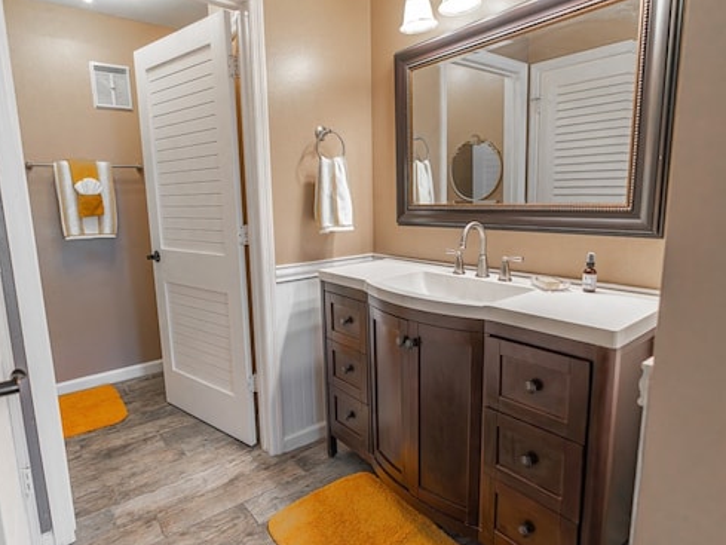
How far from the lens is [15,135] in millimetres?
1383

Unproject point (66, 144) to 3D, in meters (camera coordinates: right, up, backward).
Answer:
(-1.87, 0.80, -2.68)

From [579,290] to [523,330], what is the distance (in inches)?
17.6

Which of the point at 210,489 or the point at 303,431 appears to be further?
the point at 303,431

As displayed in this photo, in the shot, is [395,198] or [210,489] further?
[395,198]

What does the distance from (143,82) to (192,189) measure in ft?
2.23

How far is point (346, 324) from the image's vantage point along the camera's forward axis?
6.34ft

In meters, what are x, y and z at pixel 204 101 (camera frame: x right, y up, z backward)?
(-0.76, 0.82, -2.06)

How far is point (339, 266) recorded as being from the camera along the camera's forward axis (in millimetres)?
2313

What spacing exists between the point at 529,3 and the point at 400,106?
0.73m

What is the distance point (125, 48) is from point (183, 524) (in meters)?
2.83

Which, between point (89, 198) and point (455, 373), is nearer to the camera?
point (455, 373)

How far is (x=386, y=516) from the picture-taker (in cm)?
177

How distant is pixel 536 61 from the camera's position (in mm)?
1668

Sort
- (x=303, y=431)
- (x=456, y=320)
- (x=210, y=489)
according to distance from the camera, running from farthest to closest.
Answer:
(x=303, y=431), (x=210, y=489), (x=456, y=320)

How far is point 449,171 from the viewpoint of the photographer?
2069mm

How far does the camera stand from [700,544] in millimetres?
851

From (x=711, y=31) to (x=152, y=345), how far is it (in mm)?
3386

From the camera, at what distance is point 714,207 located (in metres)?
0.76

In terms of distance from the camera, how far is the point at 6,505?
32.3 inches

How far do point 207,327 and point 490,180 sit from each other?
161 cm

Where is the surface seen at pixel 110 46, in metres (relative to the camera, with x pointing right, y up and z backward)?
(-1.63, 1.46, -2.76)

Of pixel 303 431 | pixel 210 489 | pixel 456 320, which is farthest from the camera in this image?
pixel 303 431
